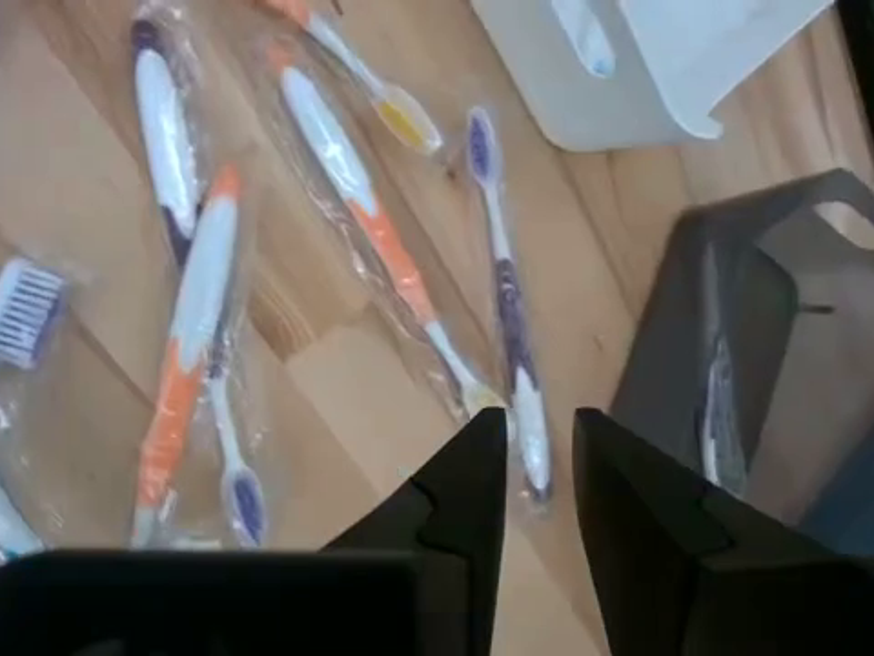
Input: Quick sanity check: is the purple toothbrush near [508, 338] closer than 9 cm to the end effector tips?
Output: No
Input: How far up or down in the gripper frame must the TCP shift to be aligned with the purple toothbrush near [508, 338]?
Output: 4.3 cm down
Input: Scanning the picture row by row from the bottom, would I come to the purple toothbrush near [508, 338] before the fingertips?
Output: No
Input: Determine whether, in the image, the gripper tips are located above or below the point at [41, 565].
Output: Above
